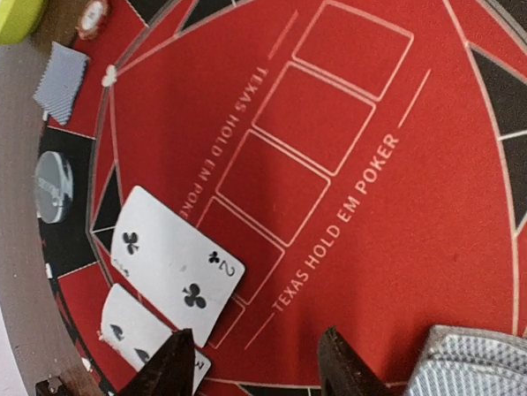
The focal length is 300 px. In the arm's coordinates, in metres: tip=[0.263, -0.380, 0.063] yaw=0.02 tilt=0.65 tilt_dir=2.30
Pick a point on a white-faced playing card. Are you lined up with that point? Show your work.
White-faced playing card: pixel (184, 274)
Going straight down, the gripper lands at: (295, 309)
Error right in the picture ≈ -0.059 m
Error up in the picture ≈ 0.012 m
Picture right, in the arm's axes = (cos(yaw), sin(yaw)) = (cos(0.02), sin(0.02)) = (1.000, 0.020)
Picture up, in the arm's axes = (-sin(yaw), cos(yaw)) = (-0.020, 1.000)
Move = error right × picture right + error up × picture up = -0.059 × (1.000, 0.020) + 0.012 × (-0.020, 1.000) = (-0.059, 0.011) m
Target = tip + move = (0.263, -0.380) + (-0.059, 0.011) = (0.204, -0.369) m
Length of the move = √((-0.059)² + 0.011²) = 0.060 m
Lined up (within 0.02 m)? 0.060 ≥ 0.02, so no
